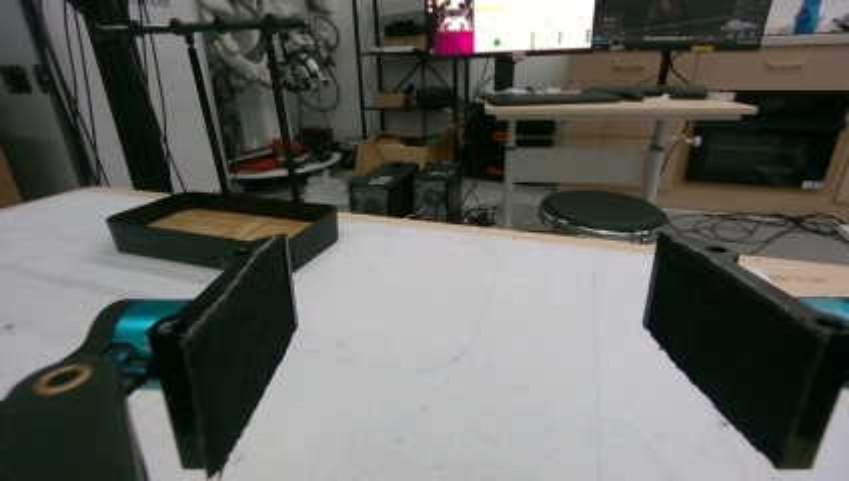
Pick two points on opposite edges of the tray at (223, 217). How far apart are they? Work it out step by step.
Actual span ≈ 20.2 cm
Opposite edges: (108, 223), (336, 238)
Span in the image = √((336 - 108)² + (238 - 223)²) = 228 px
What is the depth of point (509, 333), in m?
0.269
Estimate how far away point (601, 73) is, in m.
2.212
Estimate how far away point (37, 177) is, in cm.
191.2
